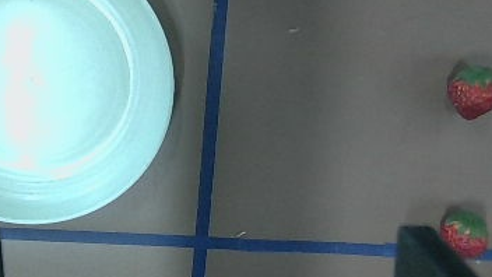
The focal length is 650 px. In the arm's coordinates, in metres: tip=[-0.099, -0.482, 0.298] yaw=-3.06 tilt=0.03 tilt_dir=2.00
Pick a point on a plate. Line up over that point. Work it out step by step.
Plate: at (25, 70)
Spot straight below the gripper: (172, 37)
Gap right in the picture ≈ -0.101 m
Gap up in the picture ≈ -0.020 m
Picture right, in the arm's axes = (cos(yaw), sin(yaw)) = (cos(-3.06), sin(-3.06)) = (-0.997, -0.082)
Picture up, in the arm's axes = (-sin(yaw), cos(yaw)) = (0.082, -0.997)
Move = gap right × picture right + gap up × picture up = -0.101 × (-0.997, -0.082) + (-0.020) × (0.082, -0.997) = (0.099, 0.028) m
Target = tip + move = (-0.099, -0.482) + (0.099, 0.028) = (0.000, -0.454) m
Distance to move = √(0.099² + 0.028²) = 0.103 m
Already lined up (within 0.02 m)? 0.103 ≥ 0.02, so no
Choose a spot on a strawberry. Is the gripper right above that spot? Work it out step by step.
Strawberry: at (473, 86)
Spot straight below the gripper: (172, 37)
Gap right in the picture ≈ 0.197 m
Gap up in the picture ≈ -0.032 m
Picture right, in the arm's axes = (cos(yaw), sin(yaw)) = (cos(-3.06), sin(-3.06)) = (-0.997, -0.082)
Picture up, in the arm's axes = (-sin(yaw), cos(yaw)) = (0.082, -0.997)
Move = gap right × picture right + gap up × picture up = 0.197 × (-0.997, -0.082) + (-0.032) × (0.082, -0.997) = (-0.199, 0.016) m
Target = tip + move = (-0.099, -0.482) + (-0.199, 0.016) = (-0.298, -0.466) m
Distance to move = √((-0.199)² + 0.016²) = 0.200 m
Lined up (within 0.02 m)? 0.200 ≥ 0.02, so no
